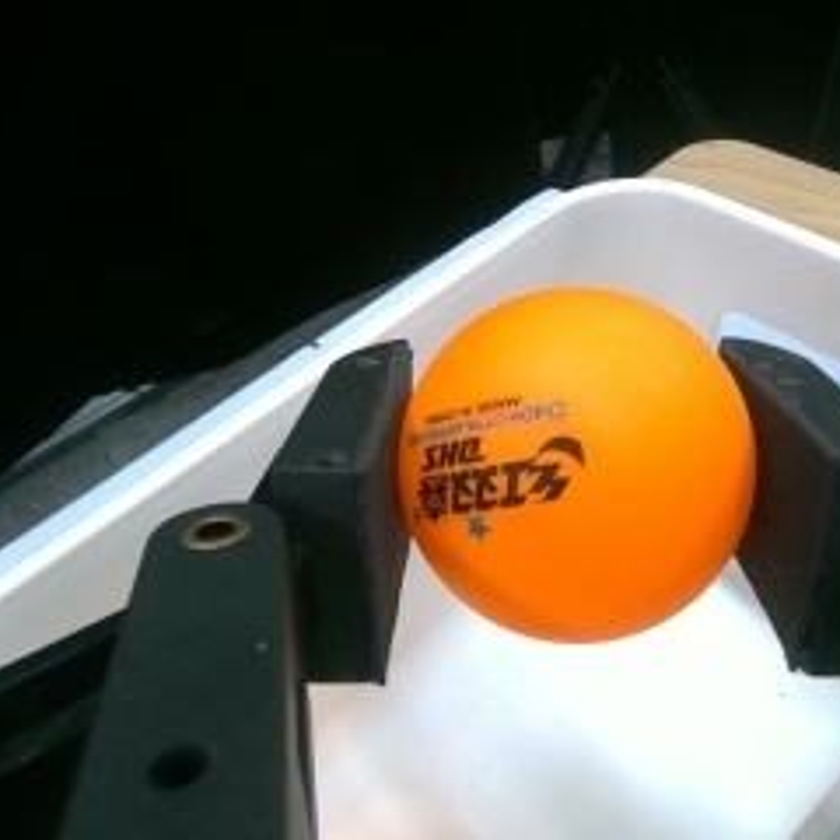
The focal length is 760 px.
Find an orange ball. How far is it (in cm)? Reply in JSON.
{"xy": [579, 456], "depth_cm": 7.7}
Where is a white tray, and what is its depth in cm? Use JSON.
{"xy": [649, 736], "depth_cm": 17.5}
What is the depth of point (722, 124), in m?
1.24
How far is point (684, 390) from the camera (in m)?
0.08
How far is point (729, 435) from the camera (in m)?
0.08
